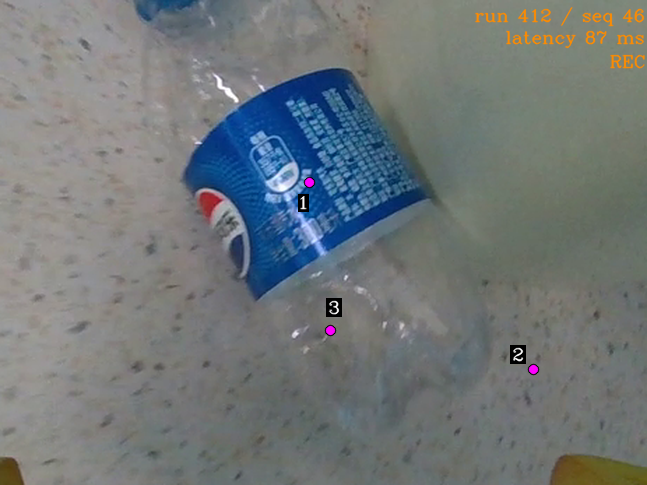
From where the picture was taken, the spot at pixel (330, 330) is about 13cm away.
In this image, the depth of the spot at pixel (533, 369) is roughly 21cm.
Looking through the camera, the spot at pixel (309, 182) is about 13cm away.
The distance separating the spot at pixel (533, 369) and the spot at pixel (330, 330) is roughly 11cm.
